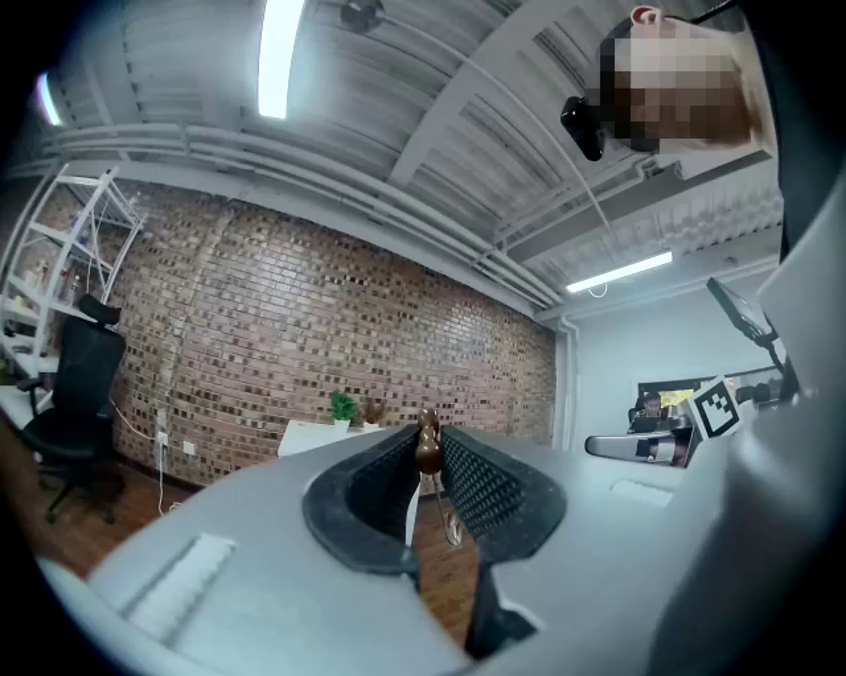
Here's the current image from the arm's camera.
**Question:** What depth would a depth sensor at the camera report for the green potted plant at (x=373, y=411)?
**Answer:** 1.34 meters.

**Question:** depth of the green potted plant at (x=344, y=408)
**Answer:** 1.25 meters.

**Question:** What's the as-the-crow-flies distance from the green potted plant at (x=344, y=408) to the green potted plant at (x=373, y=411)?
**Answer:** 0.21 meters.

